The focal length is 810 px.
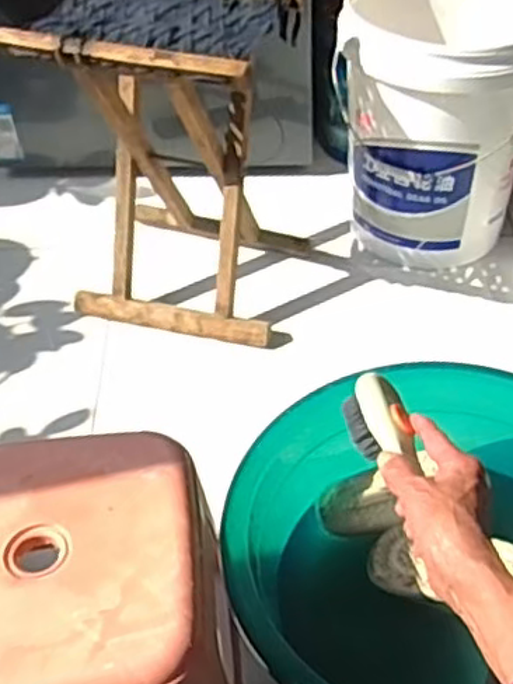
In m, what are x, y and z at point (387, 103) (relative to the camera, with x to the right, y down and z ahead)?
(0.187, -0.336, 1.173)

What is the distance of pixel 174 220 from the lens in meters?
1.405

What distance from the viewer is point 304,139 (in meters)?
1.506

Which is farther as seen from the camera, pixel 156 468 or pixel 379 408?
pixel 156 468

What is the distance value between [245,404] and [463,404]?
32.7cm

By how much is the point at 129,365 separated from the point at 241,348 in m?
0.163

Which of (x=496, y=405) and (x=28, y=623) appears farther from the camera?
(x=496, y=405)

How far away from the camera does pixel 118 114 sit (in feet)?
3.618

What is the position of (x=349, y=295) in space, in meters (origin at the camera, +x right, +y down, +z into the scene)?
(0.149, -0.074, 1.288)

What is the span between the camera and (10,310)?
1.300 m

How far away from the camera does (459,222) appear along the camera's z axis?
1266 millimetres

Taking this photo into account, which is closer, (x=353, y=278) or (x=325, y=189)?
(x=353, y=278)

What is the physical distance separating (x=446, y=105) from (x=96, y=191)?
0.682m

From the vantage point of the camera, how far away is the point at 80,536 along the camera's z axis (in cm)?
63.7

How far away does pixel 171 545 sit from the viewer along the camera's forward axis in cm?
61.8

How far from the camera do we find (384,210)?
1.310 meters

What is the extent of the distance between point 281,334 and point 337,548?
0.428m

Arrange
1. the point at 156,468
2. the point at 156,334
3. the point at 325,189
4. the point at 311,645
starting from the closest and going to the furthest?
1. the point at 156,468
2. the point at 311,645
3. the point at 156,334
4. the point at 325,189

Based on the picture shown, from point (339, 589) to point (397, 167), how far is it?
66.6 centimetres

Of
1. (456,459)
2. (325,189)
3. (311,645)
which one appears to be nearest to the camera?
(456,459)

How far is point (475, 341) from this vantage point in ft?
3.912

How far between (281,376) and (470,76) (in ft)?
1.549

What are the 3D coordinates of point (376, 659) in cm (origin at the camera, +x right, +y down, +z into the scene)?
(12.6, 33.6, 81.8)
